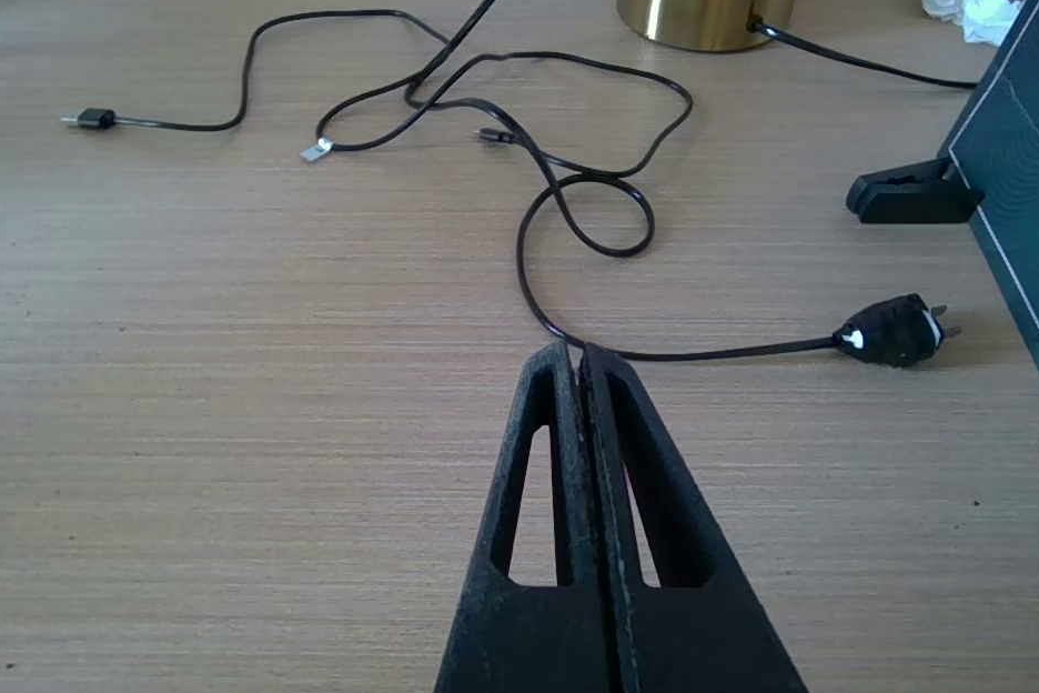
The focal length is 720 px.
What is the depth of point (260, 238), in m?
0.39
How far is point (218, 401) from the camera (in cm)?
32.8
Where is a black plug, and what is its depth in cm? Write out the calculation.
Pixel: (895, 334)
Endpoints: (846, 353), (940, 315)
Apparent span = sqrt((940 - 846)^2 + (353 - 315)^2) = 101 px
Actual span: about 4.9 cm
Depth = focal length * actual span / apparent span = 720 * 4.9 / 101 = 34.9 cm
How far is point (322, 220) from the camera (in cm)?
39.3
